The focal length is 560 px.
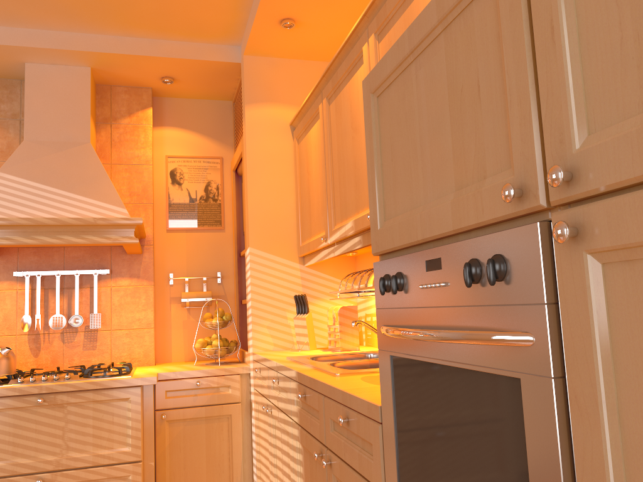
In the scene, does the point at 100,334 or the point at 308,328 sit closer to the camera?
the point at 308,328

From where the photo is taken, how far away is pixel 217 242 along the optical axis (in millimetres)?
3650

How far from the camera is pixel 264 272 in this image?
3000 mm

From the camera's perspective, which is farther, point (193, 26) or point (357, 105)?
point (193, 26)

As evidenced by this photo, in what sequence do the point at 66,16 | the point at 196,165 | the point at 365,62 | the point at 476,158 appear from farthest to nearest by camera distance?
the point at 196,165
the point at 66,16
the point at 365,62
the point at 476,158

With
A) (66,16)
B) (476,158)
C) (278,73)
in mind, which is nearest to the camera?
(476,158)

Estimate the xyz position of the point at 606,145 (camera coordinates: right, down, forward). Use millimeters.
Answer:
(299, -100, 584)

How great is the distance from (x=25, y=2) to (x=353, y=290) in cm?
210

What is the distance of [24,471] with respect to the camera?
8.31 ft

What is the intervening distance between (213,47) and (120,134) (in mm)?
802

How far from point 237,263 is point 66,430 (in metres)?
1.40

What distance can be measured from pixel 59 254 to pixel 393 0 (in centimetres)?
244

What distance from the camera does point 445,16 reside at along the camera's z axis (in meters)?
0.92

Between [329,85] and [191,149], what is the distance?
1.52m

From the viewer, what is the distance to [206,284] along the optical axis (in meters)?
3.60

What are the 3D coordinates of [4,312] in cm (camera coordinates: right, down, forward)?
(-178, 40, 313)

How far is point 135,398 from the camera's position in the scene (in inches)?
106

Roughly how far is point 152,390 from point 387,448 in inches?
73.5

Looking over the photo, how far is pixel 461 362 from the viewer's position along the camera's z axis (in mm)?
882

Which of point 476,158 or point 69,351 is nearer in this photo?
point 476,158

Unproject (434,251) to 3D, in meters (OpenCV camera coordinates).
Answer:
(0.20, 0.02, 0.97)

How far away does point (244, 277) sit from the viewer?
3668mm

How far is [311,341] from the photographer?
2873mm
